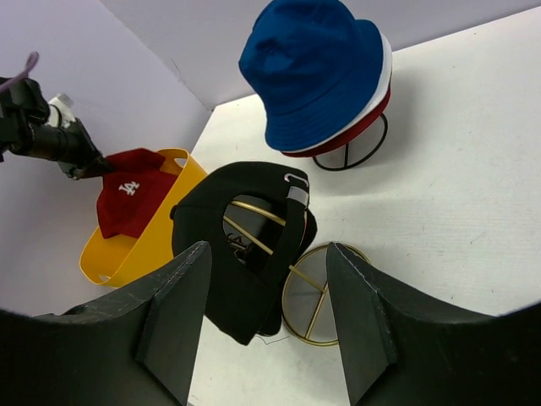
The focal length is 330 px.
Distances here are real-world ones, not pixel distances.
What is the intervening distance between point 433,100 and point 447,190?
0.587 ft

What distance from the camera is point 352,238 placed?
47.9 cm

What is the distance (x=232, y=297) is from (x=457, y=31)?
608 millimetres

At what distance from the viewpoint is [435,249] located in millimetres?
400

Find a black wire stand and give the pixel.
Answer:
(356,156)

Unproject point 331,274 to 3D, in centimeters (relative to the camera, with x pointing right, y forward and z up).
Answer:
(2.4, 12.9, -2.8)

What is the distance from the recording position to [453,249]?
0.387 meters

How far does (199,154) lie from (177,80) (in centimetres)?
24.6

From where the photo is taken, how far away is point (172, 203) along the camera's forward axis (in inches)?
24.80

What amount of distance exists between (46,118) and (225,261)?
465 mm

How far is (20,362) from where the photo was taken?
0.044 metres

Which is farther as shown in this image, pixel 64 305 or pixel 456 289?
pixel 64 305

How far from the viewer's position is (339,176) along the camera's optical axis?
559 millimetres

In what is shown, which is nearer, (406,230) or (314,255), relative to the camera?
(406,230)

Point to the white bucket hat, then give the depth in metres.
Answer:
(385, 80), 0.464 metres

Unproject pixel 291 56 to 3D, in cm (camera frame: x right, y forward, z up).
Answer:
(2.8, 41.1, 18.1)

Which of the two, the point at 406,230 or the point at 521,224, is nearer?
the point at 521,224

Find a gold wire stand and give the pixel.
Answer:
(314,321)

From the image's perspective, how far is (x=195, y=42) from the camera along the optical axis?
0.825m

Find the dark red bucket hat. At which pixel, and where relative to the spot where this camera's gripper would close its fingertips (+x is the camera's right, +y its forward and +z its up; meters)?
[359, 127], offset (0.123, 0.289, 0.117)

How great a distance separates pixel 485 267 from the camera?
358mm
